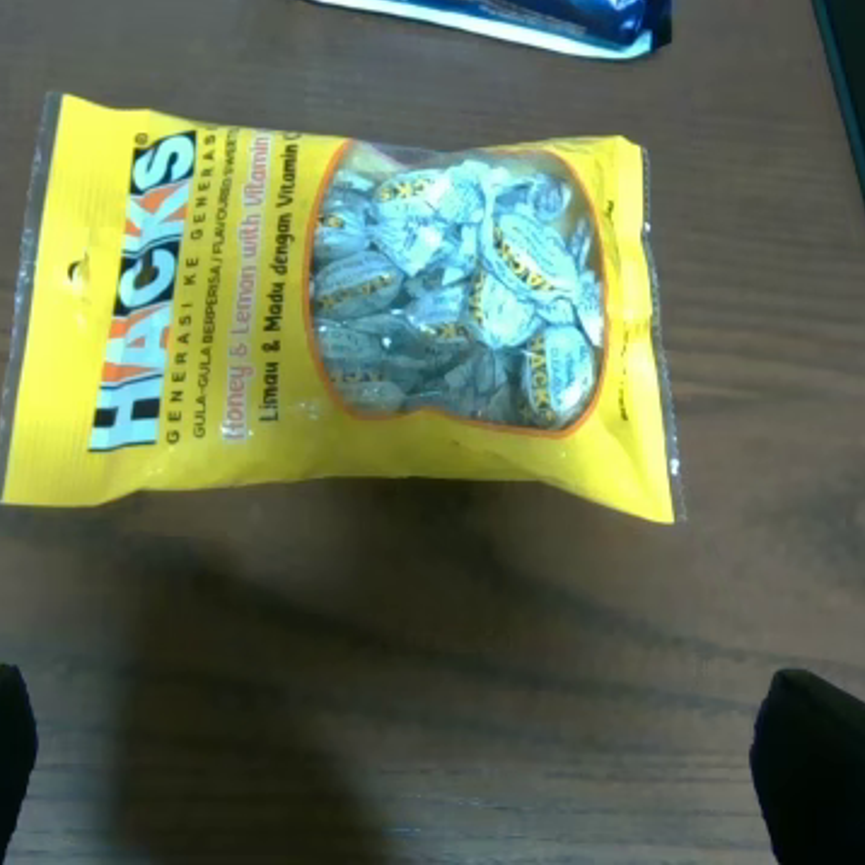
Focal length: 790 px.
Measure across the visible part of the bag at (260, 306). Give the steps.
True size ≈ 16.6 cm
Opposite edges: (17, 300), (655, 316)
Size in pixels = √((655 - 17)² + (316 - 300)²) = 638 px
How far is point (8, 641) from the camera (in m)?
0.187
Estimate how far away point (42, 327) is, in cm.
19.7
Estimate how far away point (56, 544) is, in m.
0.195
